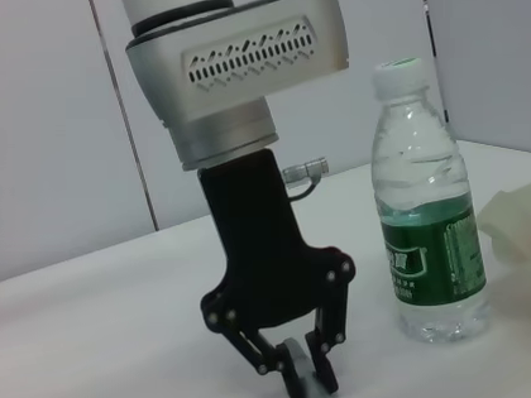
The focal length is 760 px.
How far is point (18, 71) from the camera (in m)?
0.827
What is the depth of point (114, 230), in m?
0.890
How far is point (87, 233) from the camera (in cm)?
87.8
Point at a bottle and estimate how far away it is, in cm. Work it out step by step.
Location: (429, 223)
Edge pixels: (396, 63), (451, 340)
Span in the image = √((451 - 396)² + (340 - 63)²) = 282 px
Physical span ≈ 17.9 cm
Distance from the camera = focal length × physical span / span in the image = 760 × 17.9 / 282 = 48.2 cm
